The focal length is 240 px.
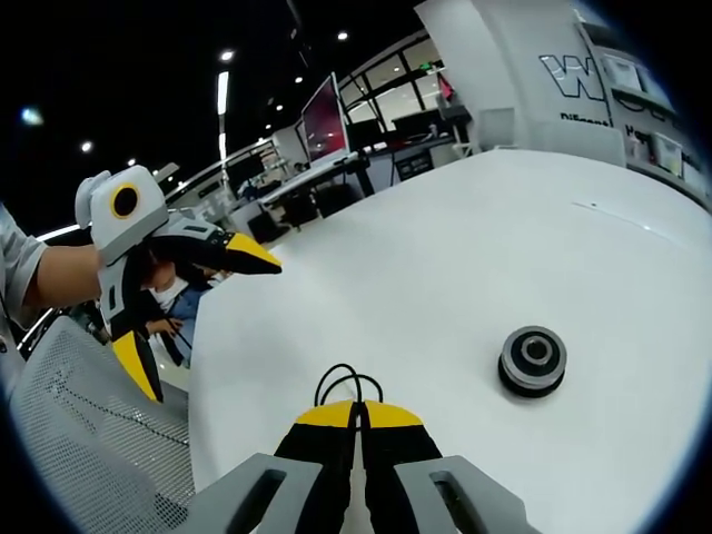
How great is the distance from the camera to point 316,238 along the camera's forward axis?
0.421 m

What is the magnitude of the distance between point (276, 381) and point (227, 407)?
0.055 metres

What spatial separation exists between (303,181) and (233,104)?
3.955 meters

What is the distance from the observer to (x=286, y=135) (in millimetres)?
4176

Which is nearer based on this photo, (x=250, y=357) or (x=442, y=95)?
(x=250, y=357)

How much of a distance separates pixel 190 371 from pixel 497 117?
235.0 centimetres

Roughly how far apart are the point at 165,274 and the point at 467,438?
28.4 centimetres

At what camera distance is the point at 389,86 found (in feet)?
9.360

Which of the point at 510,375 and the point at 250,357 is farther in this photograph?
the point at 250,357

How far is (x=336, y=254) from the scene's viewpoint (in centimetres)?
33.3

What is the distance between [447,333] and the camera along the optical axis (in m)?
0.158

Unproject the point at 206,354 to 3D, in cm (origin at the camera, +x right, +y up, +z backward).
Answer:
(-18.6, -8.6, -23.6)

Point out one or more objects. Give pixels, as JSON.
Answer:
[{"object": "rings", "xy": [347, 385]}]

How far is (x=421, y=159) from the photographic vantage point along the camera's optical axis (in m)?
1.858

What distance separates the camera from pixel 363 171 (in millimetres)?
661

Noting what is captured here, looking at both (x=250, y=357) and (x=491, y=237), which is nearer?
(x=250, y=357)

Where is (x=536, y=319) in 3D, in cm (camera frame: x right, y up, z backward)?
(12.9, -2.6, -13.4)

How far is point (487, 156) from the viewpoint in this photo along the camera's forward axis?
2.161 feet
